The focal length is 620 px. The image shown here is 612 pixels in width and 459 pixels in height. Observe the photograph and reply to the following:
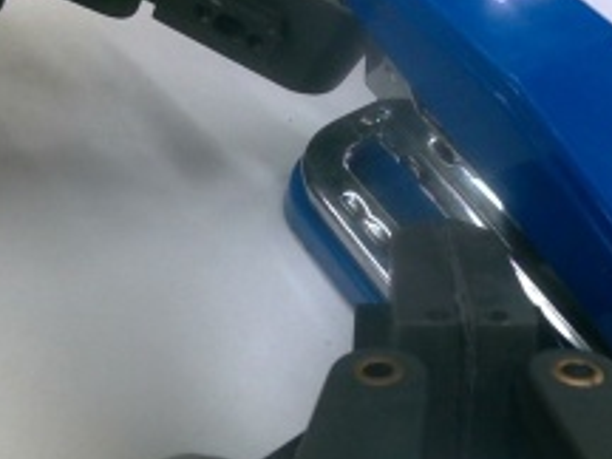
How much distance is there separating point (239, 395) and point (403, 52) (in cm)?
6.8

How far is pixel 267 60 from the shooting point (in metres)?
0.121

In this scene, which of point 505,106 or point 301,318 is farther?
point 301,318

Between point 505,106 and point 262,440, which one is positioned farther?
point 262,440

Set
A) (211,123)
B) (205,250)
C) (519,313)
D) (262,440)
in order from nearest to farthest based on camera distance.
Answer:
(519,313) < (262,440) < (205,250) < (211,123)

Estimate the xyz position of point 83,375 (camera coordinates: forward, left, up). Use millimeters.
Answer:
(120, 41, -27)

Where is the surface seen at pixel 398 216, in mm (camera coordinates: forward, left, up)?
(117, -18, 2)

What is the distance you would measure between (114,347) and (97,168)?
0.048 m

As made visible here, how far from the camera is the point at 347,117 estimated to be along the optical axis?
0.437 feet

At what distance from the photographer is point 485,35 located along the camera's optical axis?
0.086 metres

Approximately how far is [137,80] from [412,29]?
0.097 meters

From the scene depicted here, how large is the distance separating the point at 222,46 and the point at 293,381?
0.065 m

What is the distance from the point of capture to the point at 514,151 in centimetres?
8.5

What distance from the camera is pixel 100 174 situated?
0.493 feet

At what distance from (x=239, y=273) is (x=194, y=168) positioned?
0.106ft

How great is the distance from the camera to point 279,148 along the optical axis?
15.2 cm

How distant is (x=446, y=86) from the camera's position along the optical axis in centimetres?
9.2

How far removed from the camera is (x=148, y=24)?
184mm

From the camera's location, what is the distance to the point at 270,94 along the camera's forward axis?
16.4 cm

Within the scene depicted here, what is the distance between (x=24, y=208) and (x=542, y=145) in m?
0.115

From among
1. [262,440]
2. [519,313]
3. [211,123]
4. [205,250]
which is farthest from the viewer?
[211,123]

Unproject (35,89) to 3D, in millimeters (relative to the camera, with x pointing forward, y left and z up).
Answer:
(170, 70, 36)

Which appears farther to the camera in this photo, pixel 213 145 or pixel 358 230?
pixel 213 145
